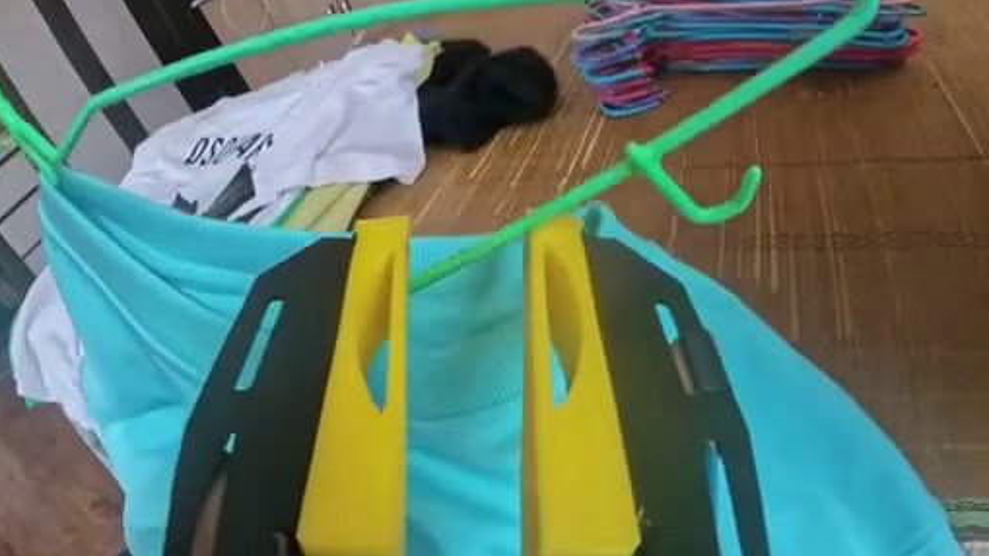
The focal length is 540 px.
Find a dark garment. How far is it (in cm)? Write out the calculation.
Location: (471, 96)
Opposite edges: (418, 96), (556, 96)
Size in the image = 556 − 418 = 138 px
Real size ≈ 19.0 cm
Depth = focal length × real size ÷ size in the image = 540 × 19.0 ÷ 138 = 74.3 cm
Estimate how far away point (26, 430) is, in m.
1.855
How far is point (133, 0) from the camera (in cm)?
320.2
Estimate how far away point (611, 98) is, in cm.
60.9
